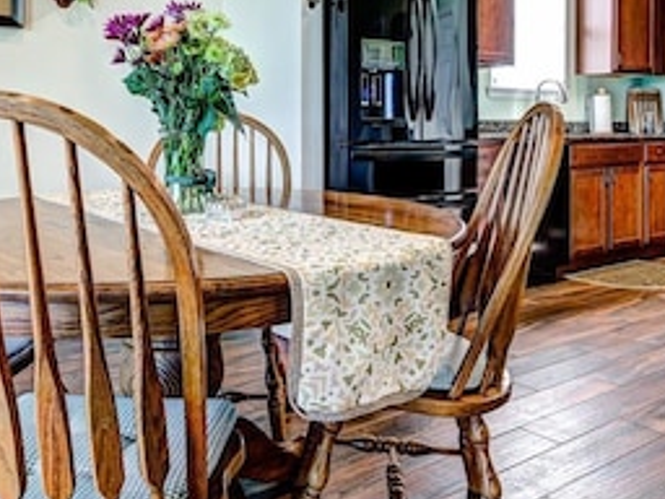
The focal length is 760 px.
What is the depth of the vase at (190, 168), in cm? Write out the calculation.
Opposite edges: (181, 132), (192, 213)
Real size ~ 19.5 cm
Size in pixels = sqrt((192 - 181)**2 + (213 - 132)**2) = 82 px
Depth = focal length * real size / size in pixels = 760 * 19.5 / 82 = 180.7 cm
